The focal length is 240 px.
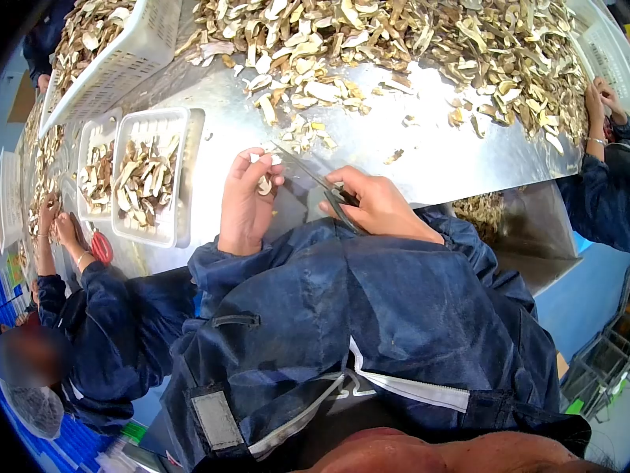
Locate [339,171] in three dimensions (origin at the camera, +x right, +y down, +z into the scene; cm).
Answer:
(3.1, -8.4, 30.5)

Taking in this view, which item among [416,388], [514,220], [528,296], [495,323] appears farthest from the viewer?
[514,220]

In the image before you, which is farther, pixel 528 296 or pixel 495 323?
pixel 528 296

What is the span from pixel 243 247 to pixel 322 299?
169mm

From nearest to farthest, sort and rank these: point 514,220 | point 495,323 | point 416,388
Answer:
point 416,388 → point 495,323 → point 514,220

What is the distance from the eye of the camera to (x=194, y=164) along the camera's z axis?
0.388m

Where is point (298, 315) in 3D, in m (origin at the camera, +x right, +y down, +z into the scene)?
(-0.015, 0.066, 0.195)

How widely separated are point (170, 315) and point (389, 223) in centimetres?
66.4

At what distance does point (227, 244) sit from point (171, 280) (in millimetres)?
507

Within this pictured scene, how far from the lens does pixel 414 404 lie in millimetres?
123

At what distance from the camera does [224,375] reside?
18.4cm

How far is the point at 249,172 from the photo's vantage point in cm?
30.2

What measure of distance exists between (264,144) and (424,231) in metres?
0.278

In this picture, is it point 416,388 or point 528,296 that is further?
point 528,296

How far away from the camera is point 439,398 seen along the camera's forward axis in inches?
4.59

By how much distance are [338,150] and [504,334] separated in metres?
0.335

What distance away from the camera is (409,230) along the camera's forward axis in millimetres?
281

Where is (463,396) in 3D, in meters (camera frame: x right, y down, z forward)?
(0.093, 0.104, 0.108)

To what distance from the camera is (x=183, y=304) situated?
632 mm

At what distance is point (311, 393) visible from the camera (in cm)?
13.5

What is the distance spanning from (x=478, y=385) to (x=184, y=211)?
48.5cm

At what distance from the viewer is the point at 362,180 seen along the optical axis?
0.933 ft
